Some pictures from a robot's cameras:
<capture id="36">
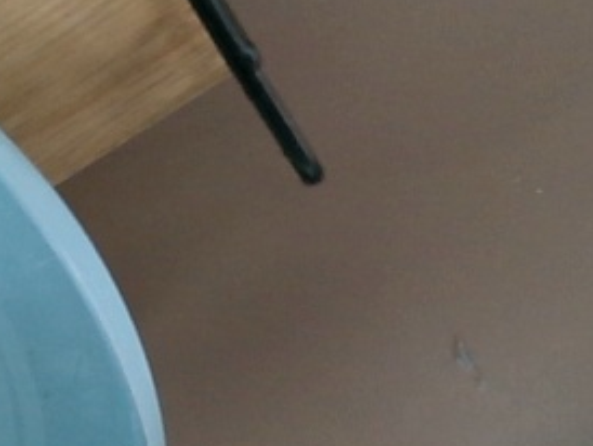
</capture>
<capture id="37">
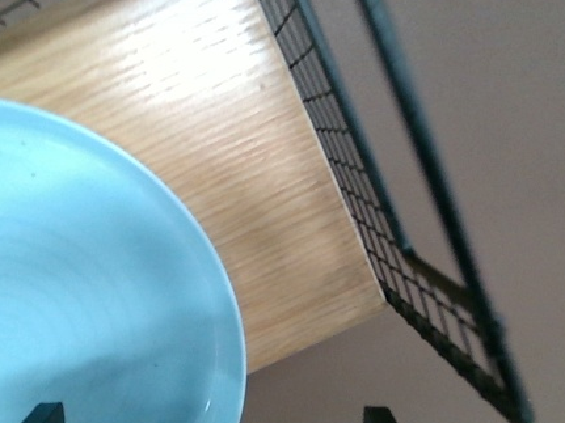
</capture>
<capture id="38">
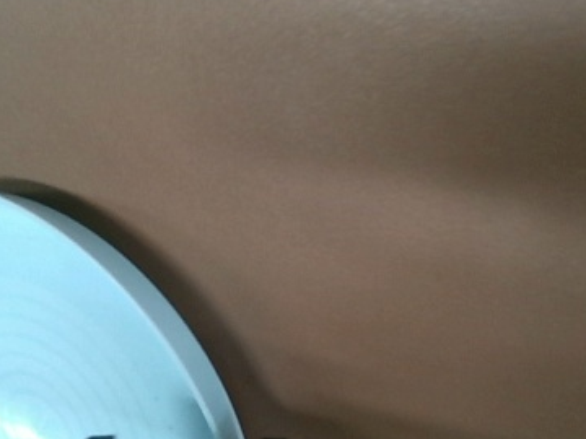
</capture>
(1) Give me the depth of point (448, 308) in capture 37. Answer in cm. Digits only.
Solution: 12.6
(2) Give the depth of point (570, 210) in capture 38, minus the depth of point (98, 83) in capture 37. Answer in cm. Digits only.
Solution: -5.2
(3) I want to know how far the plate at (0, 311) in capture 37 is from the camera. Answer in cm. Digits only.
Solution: 18.3
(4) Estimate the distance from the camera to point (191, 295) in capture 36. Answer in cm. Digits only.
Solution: 44.7
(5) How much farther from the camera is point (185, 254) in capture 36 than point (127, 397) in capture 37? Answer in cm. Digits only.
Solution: 24.3
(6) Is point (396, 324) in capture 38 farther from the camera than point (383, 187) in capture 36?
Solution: no
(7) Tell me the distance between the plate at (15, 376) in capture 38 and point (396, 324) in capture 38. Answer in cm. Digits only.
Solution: 13.5
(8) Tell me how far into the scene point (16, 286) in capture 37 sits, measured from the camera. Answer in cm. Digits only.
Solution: 18.2
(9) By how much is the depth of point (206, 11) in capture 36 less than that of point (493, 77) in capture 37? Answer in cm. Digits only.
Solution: 21.9
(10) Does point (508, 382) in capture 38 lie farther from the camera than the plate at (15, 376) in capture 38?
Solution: no
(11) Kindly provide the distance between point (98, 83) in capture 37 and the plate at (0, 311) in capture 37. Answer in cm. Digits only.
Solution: 9.3
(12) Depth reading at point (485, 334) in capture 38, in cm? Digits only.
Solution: 13.7
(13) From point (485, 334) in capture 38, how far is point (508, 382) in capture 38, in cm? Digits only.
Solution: 1.2
